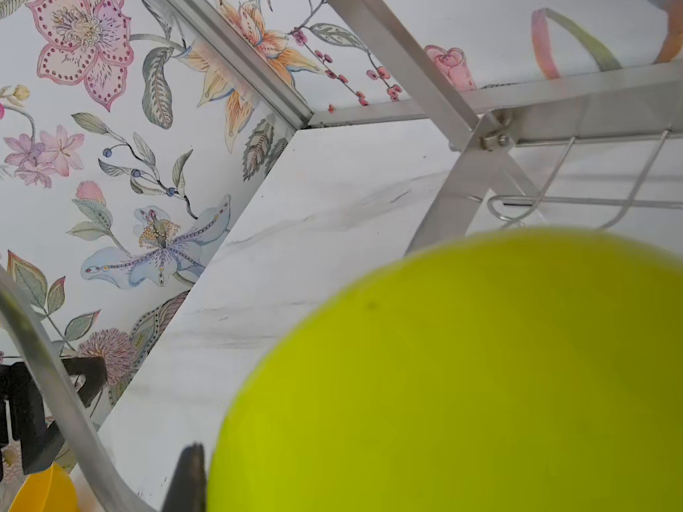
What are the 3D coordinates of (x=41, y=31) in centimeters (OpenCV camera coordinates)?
(-37.6, -26.8, 46.6)

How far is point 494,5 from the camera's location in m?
0.373

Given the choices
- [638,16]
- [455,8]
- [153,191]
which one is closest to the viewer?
[638,16]

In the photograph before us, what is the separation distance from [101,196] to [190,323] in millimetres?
213

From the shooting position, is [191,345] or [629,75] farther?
[191,345]

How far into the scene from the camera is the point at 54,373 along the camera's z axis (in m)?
0.153

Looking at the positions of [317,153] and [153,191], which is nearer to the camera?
[317,153]

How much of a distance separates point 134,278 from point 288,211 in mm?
262

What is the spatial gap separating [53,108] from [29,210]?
132 millimetres

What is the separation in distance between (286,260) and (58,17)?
41.6 cm

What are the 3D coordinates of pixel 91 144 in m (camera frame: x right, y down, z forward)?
(-0.337, -0.142, 0.530)

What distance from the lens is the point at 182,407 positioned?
449mm

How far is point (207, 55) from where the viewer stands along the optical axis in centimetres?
59.6

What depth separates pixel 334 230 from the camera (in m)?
0.445

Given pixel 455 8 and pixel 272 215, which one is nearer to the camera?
pixel 455 8

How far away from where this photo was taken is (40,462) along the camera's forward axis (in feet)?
0.795

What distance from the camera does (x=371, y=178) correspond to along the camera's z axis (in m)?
0.452

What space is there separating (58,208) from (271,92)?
34.6 cm

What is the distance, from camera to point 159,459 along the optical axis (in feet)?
1.395

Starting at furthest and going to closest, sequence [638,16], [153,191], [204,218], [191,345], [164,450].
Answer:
[204,218]
[153,191]
[191,345]
[164,450]
[638,16]

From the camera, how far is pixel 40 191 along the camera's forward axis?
0.504 m

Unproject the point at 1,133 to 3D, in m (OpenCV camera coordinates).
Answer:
(-0.429, -0.145, 0.464)

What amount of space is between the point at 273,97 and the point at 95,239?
0.328 metres
